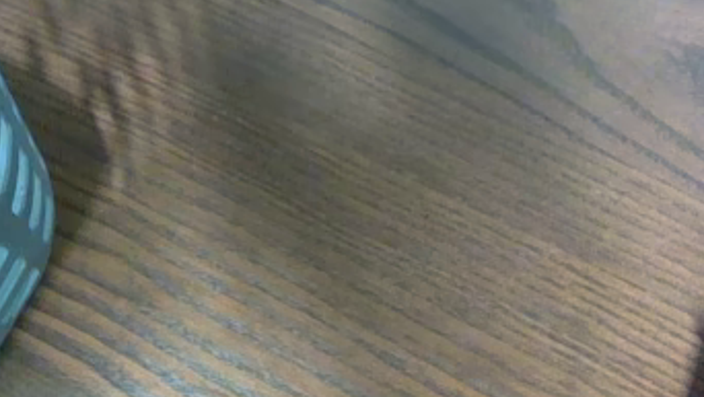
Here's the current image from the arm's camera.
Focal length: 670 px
* **distance camera to the surface at [342, 163]:** 294 millimetres.
* **camera range to the surface at [645, 297]:** 305 millimetres.
* **depth at the surface at [556, 149]:** 314 millimetres.
